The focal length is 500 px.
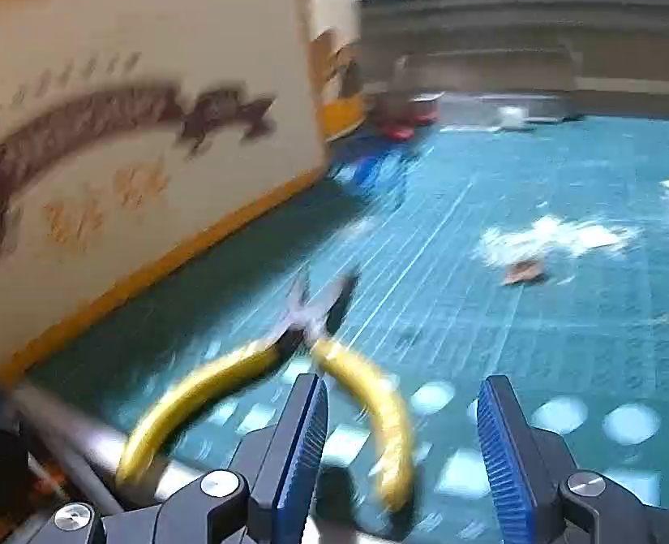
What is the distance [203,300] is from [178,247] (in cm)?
4.7

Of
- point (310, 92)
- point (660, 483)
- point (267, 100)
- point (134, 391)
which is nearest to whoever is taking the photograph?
point (660, 483)

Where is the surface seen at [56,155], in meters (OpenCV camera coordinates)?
(-0.120, -0.048, 0.187)

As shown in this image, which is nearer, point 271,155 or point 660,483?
point 660,483

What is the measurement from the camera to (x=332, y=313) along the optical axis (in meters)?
0.191

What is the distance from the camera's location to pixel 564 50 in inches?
17.92

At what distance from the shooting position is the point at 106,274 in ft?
0.716

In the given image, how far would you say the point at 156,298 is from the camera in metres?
0.228

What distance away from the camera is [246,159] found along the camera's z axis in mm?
282

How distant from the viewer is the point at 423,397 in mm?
142

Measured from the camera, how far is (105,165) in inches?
8.22

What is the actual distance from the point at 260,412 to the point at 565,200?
0.195 metres

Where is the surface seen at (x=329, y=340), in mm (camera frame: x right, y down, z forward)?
(-2, 24, 172)

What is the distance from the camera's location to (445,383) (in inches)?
5.72

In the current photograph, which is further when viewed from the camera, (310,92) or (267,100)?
(310,92)

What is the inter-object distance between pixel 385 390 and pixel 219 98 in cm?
18.9

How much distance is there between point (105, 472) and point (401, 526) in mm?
98
